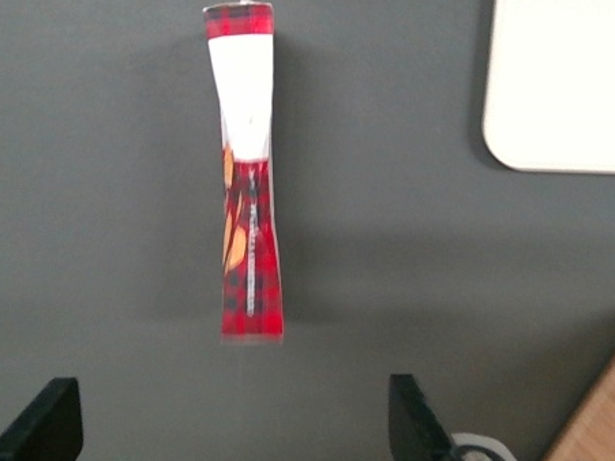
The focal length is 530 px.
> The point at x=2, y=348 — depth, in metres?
0.440 m.
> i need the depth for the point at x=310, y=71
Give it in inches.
16.0 in.
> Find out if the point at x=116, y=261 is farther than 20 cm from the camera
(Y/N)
Y.
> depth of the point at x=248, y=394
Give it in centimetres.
46.6 cm.
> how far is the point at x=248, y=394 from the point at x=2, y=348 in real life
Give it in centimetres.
21.7 cm.
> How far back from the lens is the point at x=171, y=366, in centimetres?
45.5 cm.
